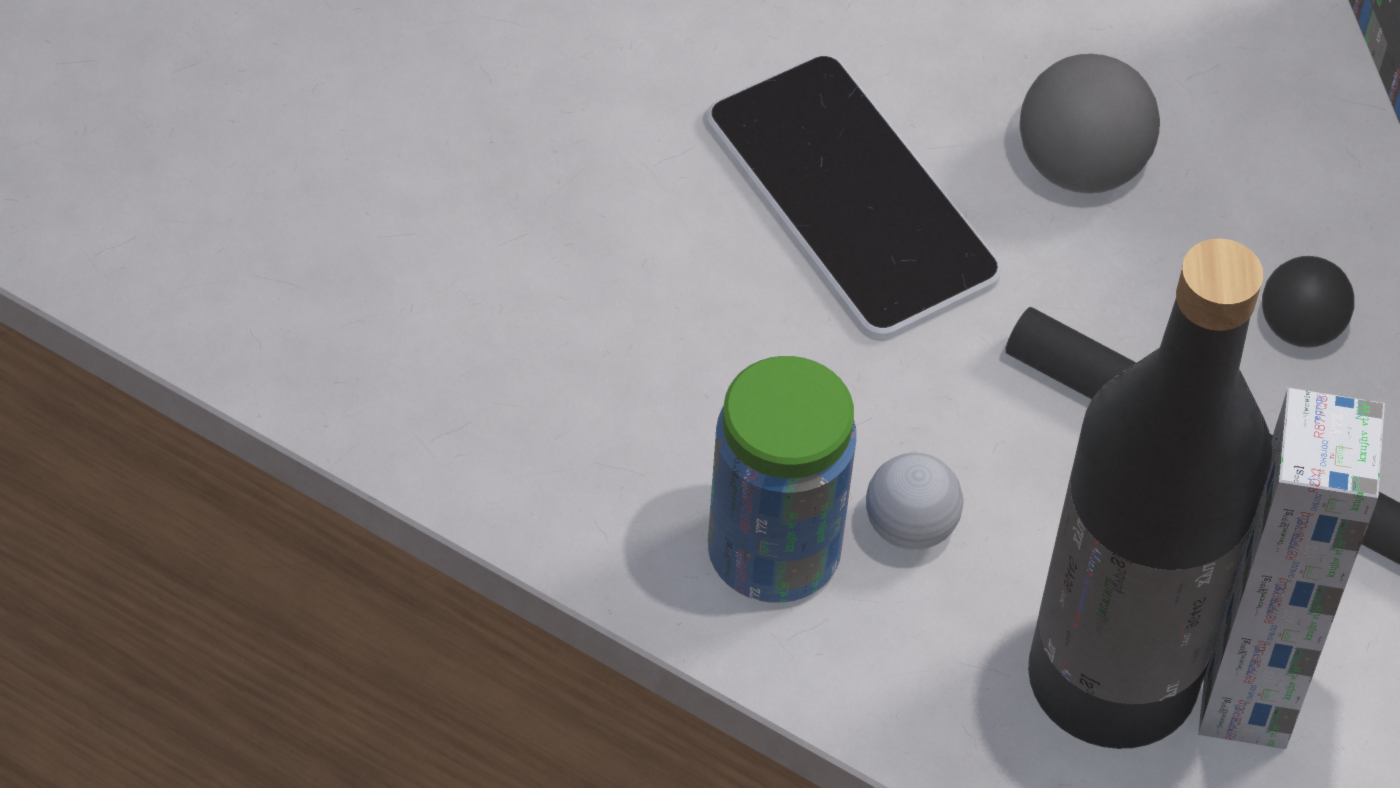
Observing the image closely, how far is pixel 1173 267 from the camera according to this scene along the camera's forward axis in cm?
169.1

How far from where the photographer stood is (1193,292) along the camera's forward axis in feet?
4.30

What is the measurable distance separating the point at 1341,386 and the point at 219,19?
575mm

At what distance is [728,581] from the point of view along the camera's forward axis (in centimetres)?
157.3

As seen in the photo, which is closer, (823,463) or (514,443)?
(823,463)

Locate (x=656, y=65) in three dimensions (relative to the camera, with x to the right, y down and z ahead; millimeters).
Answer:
(-21, -162, 1748)

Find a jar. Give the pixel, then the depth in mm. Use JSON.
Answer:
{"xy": [781, 479], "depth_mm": 1495}

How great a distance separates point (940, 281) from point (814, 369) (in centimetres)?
18.1

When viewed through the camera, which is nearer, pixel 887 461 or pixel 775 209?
pixel 887 461

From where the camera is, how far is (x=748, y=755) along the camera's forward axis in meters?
2.33

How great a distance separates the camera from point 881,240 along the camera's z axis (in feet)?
5.52

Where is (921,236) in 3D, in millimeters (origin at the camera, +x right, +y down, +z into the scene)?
(105, -75, 1685)

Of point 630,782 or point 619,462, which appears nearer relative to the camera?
point 619,462

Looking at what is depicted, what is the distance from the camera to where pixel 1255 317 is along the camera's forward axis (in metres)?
1.68

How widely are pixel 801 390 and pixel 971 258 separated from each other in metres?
0.21

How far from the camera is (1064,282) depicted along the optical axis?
1.68 metres

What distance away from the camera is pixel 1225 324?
51.91 inches

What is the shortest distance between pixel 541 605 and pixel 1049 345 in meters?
0.26
